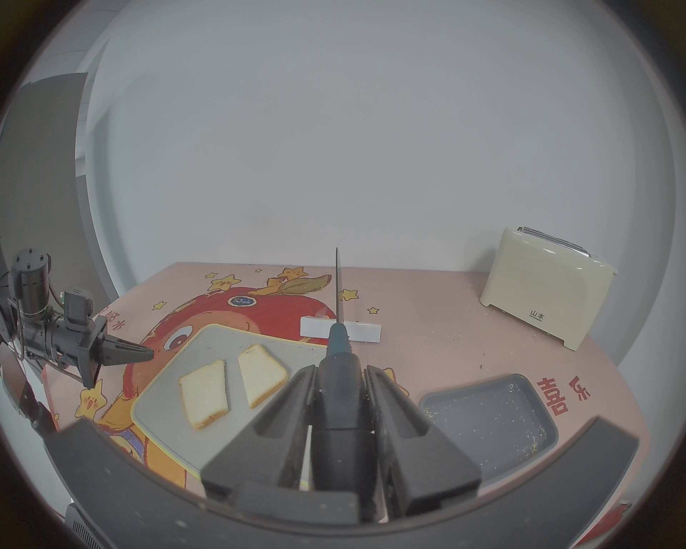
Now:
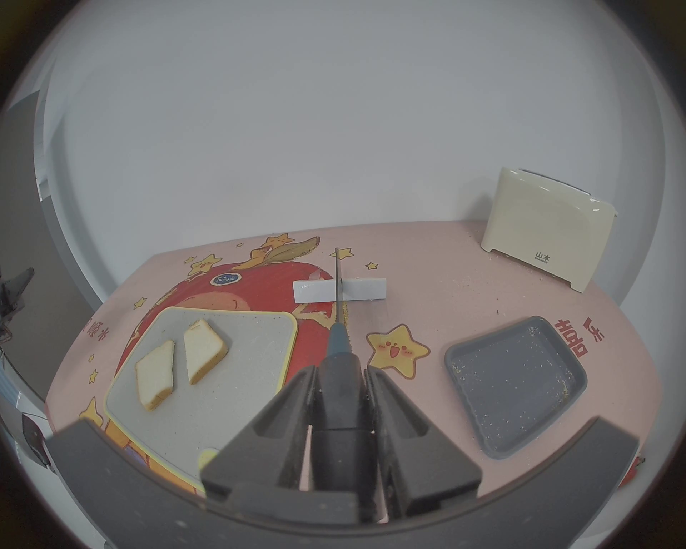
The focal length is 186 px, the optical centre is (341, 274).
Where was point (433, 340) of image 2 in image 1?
[414, 386]
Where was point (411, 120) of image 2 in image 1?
[426, 176]
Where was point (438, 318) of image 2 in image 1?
[423, 367]
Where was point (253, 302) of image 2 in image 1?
[264, 328]
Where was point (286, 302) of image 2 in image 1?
[292, 333]
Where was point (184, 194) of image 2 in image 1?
[215, 215]
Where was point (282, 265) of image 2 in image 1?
[293, 297]
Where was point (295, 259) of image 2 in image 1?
[306, 294]
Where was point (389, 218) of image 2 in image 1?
[397, 264]
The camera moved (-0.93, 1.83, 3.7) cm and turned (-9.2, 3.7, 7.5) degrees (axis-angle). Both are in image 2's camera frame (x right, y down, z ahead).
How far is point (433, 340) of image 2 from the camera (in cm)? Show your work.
Same point in image 1: (414, 386)
Lens distortion: too large to triangulate
Estimated depth: about 17.4 cm
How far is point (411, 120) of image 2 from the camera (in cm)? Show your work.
Same point in image 1: (426, 176)
Lens distortion: too large to triangulate
Estimated depth: about 29.9 cm
